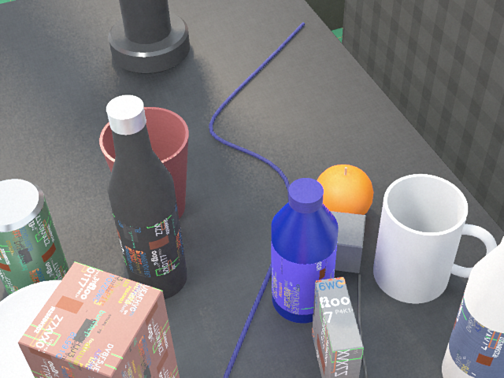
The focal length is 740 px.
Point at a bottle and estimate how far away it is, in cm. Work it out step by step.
Location: (144, 202)
Edges: (110, 204), (174, 191)
Size in pixels = √((174 - 110)² + (204 - 191)²) = 65 px
True size ≈ 5.7 cm
Depth = focal length · true size / size in pixels = 740 · 5.7 / 65 = 64.9 cm
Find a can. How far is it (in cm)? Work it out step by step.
Location: (27, 238)
Edges: (7, 179), (37, 283)
Size in pixels = √((37 - 7)² + (283 - 179)²) = 108 px
True size ≈ 10.6 cm
Depth = focal length · true size / size in pixels = 740 · 10.6 / 108 = 72.6 cm
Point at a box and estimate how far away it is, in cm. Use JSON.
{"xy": [335, 331], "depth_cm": 61.3}
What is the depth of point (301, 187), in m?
0.632
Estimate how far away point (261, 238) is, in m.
0.800
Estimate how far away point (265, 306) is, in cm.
73.8
